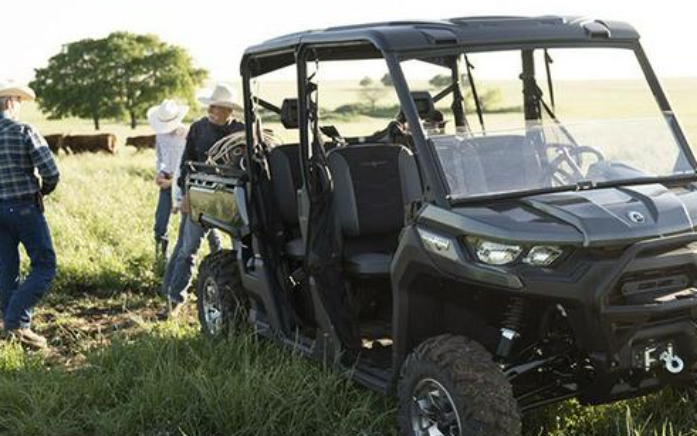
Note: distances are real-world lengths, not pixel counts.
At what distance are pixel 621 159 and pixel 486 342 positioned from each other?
3.61ft

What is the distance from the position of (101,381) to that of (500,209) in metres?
2.72

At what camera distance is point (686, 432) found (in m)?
4.36

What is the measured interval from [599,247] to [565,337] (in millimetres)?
595

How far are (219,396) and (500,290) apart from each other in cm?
174

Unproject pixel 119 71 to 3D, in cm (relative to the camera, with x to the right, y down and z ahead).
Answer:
(-1436, -918, 5997)

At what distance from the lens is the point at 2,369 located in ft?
19.6

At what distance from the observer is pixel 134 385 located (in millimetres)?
5450

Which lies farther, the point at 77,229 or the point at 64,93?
the point at 64,93

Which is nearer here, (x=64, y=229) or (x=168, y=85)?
(x=64, y=229)

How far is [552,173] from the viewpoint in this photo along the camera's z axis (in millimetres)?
4360

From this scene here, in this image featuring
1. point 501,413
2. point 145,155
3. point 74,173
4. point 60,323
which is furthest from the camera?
point 145,155

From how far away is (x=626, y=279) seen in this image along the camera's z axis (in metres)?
3.81

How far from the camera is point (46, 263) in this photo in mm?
7224

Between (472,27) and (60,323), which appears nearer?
(472,27)

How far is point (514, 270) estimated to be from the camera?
382 centimetres

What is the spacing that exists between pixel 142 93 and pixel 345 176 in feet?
186

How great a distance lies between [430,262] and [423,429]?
744 millimetres

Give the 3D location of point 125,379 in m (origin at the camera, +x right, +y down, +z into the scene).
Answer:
(-1.30, 0.95, 5.53)

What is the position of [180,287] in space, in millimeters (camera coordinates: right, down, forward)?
(-1416, 589, 8018)

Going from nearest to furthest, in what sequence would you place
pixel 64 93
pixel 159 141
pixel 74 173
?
pixel 159 141 < pixel 74 173 < pixel 64 93

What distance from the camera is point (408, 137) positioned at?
246 inches

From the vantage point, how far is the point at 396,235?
564cm
